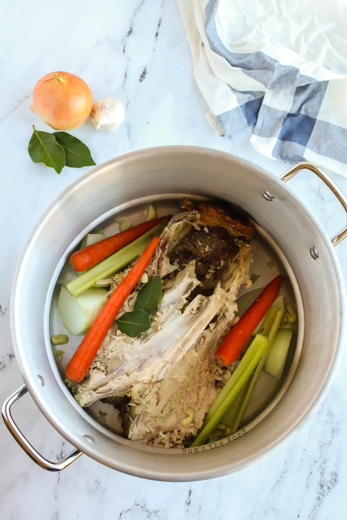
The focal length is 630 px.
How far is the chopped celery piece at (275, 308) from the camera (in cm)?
75.9
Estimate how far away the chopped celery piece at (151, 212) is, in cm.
76.4
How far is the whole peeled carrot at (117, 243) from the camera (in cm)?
74.1
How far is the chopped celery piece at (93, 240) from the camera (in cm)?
74.6
